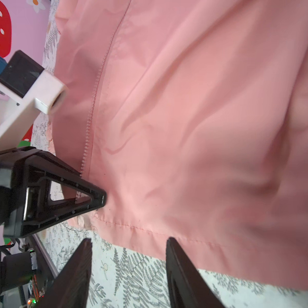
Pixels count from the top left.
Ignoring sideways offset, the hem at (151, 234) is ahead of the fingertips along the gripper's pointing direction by 4.9 cm.
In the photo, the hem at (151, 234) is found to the right of the gripper.
